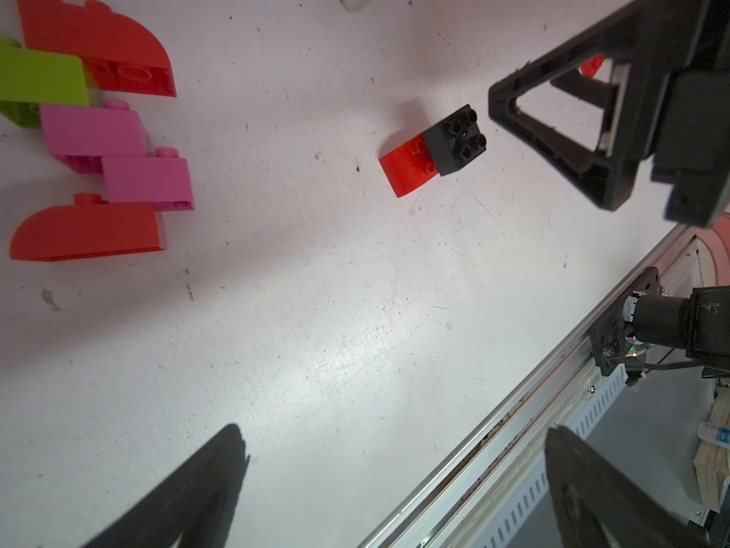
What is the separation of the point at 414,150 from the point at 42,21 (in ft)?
0.623

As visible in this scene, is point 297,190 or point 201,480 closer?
point 201,480

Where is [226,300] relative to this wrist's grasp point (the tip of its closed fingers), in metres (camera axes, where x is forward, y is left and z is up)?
(0.096, 0.090, 0.034)

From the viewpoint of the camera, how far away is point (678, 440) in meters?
0.512

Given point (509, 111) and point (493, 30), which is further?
point (493, 30)

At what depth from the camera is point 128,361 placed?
0.566ft

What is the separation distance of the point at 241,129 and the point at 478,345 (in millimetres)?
253

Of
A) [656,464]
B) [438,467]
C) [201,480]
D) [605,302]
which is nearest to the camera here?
[201,480]

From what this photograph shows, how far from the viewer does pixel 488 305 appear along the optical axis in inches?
11.47

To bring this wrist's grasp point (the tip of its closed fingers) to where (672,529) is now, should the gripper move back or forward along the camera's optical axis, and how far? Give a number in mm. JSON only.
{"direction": "back", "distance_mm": 41}

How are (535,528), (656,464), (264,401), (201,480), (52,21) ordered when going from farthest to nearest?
(656,464) → (535,528) → (264,401) → (52,21) → (201,480)

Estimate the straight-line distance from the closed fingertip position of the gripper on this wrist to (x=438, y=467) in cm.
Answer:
21.3

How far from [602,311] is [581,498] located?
16.14 inches

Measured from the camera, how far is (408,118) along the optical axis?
0.244 meters

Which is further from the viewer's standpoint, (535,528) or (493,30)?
(535,528)

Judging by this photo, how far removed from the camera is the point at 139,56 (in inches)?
5.74

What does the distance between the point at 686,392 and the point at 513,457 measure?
50.0cm

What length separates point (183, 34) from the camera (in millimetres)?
178

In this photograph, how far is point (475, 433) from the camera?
0.288 m

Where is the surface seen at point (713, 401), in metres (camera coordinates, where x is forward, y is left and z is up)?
(0.593, -0.745, -0.254)

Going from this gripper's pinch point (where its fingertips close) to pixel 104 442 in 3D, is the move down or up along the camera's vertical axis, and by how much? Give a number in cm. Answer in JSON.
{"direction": "down", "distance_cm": 3.1}

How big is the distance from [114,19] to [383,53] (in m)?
0.163

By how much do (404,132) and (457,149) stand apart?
6.0cm

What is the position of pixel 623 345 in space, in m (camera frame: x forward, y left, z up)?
(0.390, -0.354, -0.092)

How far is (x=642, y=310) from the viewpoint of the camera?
378 millimetres

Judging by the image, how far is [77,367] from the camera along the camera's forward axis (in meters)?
0.164

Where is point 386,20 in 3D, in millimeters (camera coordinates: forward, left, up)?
(233, -18, 184)
